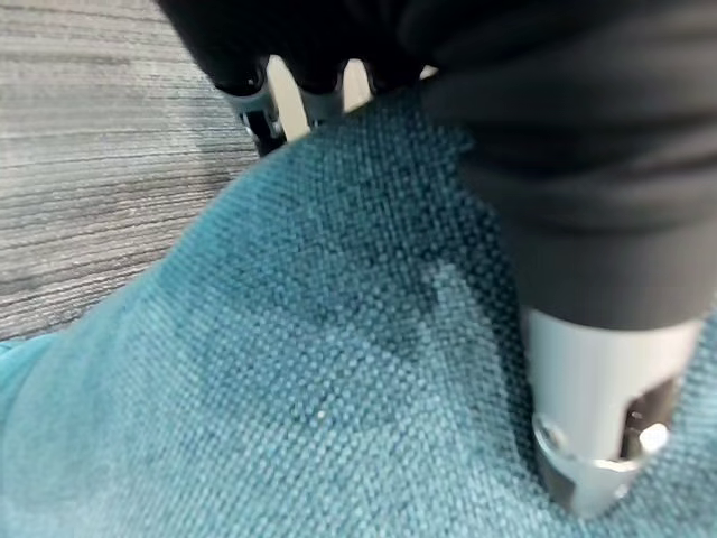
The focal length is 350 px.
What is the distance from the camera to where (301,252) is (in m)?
0.077

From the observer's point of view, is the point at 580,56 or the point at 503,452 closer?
the point at 580,56

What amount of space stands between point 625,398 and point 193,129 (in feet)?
1.399

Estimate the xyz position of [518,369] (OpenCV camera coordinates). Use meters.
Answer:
(0.031, 0.016, 0.072)

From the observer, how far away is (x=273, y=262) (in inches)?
3.07

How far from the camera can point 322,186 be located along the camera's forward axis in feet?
0.261

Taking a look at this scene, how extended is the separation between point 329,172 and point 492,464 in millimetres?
70

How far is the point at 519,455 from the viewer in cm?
7.0

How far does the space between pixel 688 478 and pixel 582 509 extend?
0.019m

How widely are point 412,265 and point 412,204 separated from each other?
0.013 m

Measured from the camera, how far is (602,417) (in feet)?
0.191

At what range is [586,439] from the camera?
6.1 centimetres

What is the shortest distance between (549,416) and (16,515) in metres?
0.164

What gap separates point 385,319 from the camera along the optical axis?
7.1cm

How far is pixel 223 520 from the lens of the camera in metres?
0.071

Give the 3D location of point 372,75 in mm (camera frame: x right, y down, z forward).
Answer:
(2, -58, 96)

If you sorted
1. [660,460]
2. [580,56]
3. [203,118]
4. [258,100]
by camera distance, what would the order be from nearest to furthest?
[580,56]
[660,460]
[258,100]
[203,118]

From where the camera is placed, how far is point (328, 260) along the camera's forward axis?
0.246 feet

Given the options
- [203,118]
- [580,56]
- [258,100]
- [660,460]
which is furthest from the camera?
[203,118]

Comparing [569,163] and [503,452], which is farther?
[503,452]

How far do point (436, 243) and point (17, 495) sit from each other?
0.159 m

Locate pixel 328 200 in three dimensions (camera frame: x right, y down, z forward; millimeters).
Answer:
(-8, -20, 78)
